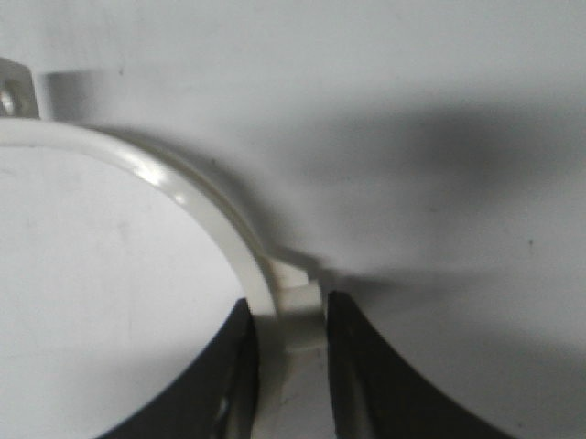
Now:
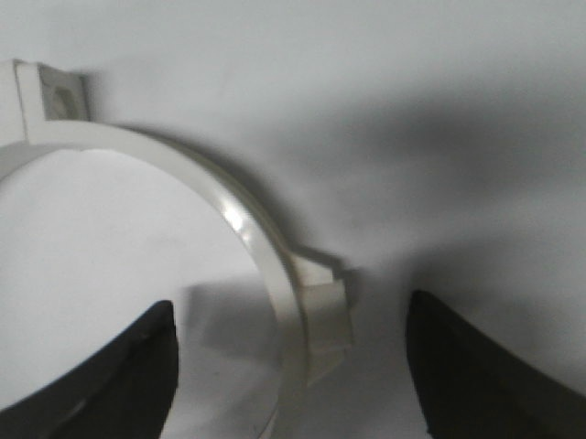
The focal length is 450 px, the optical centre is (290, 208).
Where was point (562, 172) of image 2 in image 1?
out of view
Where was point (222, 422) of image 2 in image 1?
out of view
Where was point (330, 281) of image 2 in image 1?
moved
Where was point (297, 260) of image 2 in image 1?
moved
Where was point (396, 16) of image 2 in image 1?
out of view
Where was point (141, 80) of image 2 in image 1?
out of view
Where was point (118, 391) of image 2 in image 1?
on the gripper
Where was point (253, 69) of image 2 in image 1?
out of view
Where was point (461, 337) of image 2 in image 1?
on the gripper
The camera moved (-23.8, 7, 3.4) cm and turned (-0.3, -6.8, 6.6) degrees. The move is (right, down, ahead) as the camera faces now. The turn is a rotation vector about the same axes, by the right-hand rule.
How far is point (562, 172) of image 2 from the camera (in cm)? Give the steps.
In image 1: out of view, so can't triangulate
Estimated depth ≈ 12.1 cm
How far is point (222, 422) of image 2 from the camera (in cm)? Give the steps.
In image 1: out of view, so can't triangulate
Estimated depth ≈ 13.3 cm
